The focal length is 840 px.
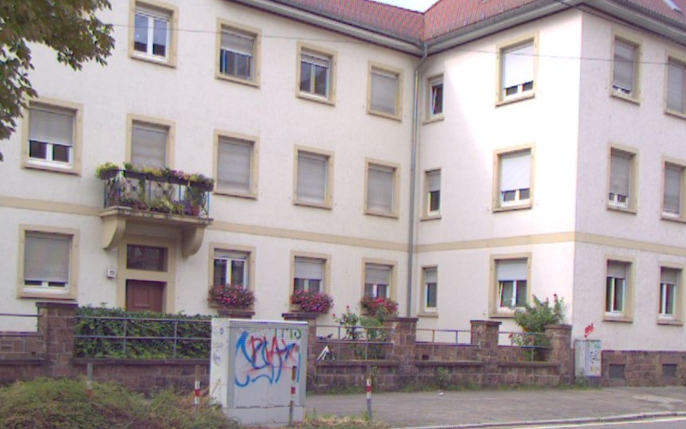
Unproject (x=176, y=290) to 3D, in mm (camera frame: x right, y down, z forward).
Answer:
(-4466, 1961, 22218)

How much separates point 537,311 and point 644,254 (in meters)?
4.51

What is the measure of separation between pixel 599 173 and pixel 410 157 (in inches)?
246

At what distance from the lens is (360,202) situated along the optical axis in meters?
26.5

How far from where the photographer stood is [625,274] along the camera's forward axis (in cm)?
2495

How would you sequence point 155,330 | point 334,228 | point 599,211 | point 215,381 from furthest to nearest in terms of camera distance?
1. point 334,228
2. point 599,211
3. point 155,330
4. point 215,381

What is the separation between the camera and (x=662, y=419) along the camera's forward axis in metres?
15.0

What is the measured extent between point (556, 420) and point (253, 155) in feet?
40.9

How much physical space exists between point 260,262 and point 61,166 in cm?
626

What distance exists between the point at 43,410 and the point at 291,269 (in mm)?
15698

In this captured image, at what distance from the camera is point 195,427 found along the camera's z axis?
10634 millimetres

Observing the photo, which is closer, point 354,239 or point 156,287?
point 156,287

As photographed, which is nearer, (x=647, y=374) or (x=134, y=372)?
(x=134, y=372)

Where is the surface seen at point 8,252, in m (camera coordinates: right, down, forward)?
(-7.91, 0.83, 19.42)

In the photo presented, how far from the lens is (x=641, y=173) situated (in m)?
25.7

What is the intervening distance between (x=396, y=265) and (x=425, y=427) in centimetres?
1512

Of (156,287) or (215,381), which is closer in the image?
(215,381)

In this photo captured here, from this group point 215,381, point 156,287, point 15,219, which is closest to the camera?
point 215,381

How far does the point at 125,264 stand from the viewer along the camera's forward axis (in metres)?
21.2

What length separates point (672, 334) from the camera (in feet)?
86.5

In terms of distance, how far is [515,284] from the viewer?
2502 centimetres

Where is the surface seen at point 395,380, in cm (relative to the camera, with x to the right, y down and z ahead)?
(118, 361, 1886)

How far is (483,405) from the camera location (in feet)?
52.6
